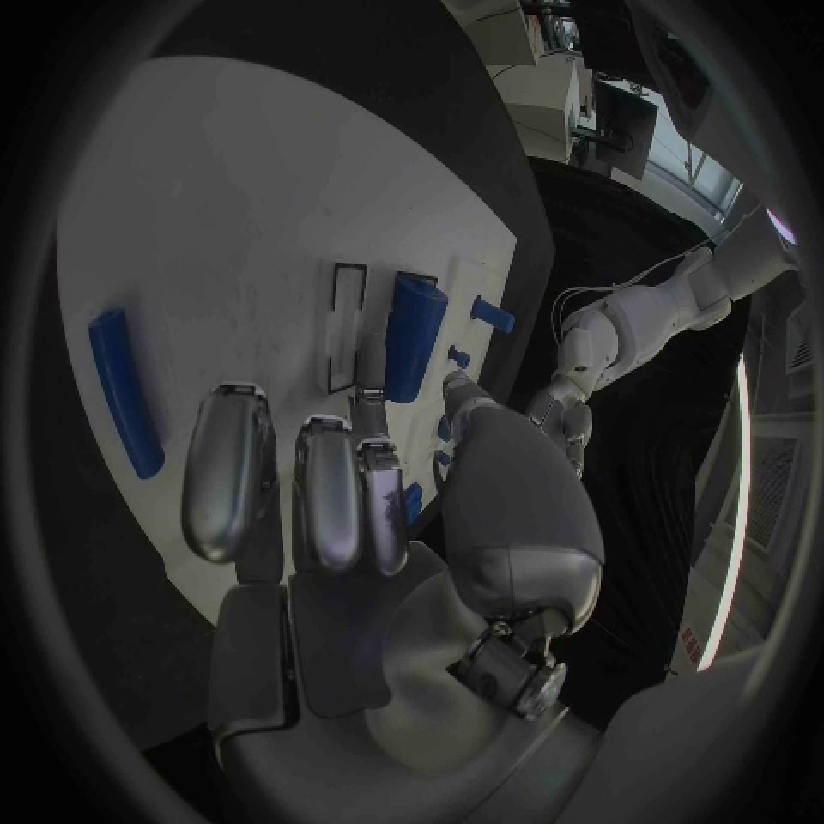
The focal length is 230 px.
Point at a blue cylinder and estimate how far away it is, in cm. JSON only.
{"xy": [419, 308], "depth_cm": 12.2}
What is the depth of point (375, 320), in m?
0.125
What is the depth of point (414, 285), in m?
0.122
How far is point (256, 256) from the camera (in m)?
0.076
